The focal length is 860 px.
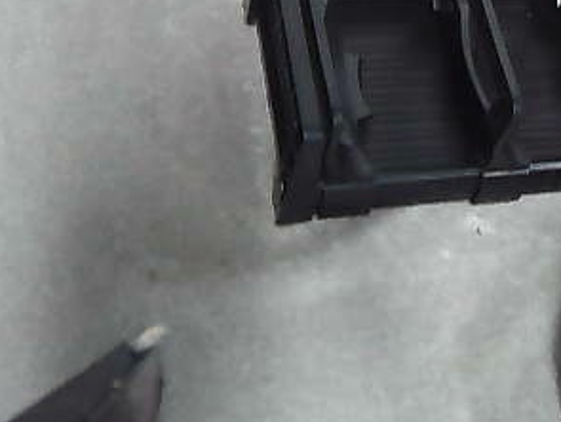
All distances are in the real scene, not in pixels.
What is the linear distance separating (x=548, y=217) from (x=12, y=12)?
0.267 metres

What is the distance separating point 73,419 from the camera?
0.099 m

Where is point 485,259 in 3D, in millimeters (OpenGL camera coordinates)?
(93, -22, -386)

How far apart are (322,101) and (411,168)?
81 millimetres

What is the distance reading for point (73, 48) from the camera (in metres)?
0.405

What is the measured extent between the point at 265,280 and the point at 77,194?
0.087 m

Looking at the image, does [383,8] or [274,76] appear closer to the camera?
[274,76]

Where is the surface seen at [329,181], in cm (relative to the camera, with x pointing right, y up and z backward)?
(2.1, 1.2, -36.1)

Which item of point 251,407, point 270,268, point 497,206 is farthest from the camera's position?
point 497,206

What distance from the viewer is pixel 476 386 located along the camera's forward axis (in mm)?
362

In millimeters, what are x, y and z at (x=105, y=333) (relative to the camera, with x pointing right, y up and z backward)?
(-68, -48, -354)

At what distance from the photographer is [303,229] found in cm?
38.2

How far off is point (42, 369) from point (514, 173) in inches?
8.34

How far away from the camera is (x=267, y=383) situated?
35.3 centimetres

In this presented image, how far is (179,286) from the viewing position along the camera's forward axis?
1.198ft

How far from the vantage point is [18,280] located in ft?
1.177

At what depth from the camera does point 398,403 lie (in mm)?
355

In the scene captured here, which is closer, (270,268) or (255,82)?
(270,268)

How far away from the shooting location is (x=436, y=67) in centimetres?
41.6

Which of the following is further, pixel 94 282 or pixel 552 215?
pixel 552 215

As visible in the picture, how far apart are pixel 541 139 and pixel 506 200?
0.033 m

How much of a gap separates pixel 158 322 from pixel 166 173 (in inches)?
2.62

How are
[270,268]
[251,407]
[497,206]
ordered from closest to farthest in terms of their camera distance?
1. [251,407]
2. [270,268]
3. [497,206]
